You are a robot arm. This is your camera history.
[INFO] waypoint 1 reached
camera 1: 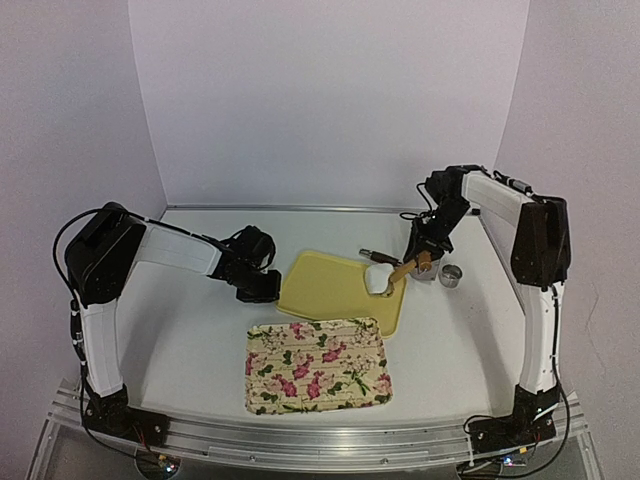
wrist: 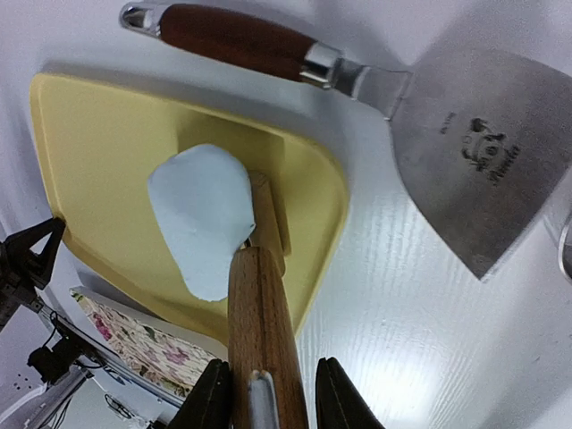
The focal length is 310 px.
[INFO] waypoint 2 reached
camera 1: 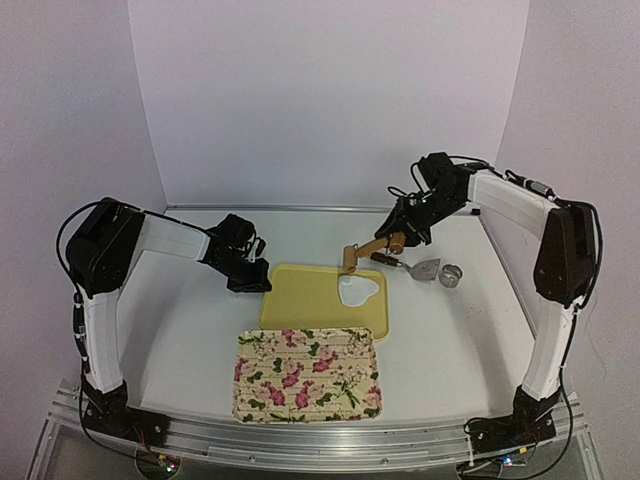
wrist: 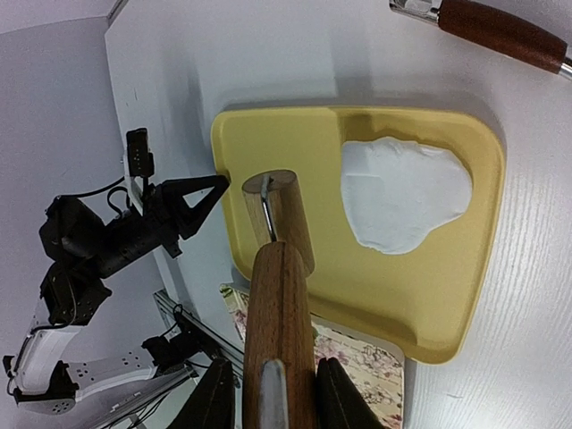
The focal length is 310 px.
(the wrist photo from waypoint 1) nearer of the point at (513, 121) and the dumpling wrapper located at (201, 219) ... The point at (513, 121).
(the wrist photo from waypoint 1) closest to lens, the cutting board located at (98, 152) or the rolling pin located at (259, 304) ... The rolling pin.
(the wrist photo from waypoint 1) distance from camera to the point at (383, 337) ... 7.7 inches.
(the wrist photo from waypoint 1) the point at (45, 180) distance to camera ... 10.9 inches.
